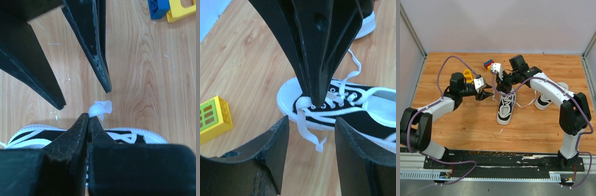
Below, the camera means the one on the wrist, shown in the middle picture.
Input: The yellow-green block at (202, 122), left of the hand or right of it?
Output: left
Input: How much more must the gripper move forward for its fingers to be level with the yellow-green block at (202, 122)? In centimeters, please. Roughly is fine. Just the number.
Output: 9
